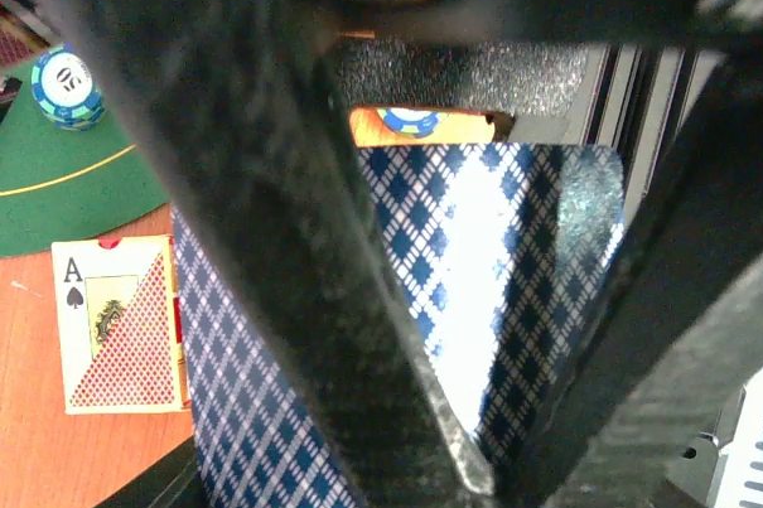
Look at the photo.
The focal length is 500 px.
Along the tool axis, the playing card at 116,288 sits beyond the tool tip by 0.153 metres.
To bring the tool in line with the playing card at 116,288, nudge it left.
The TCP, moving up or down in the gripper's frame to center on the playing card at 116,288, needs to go 0.046 metres down.
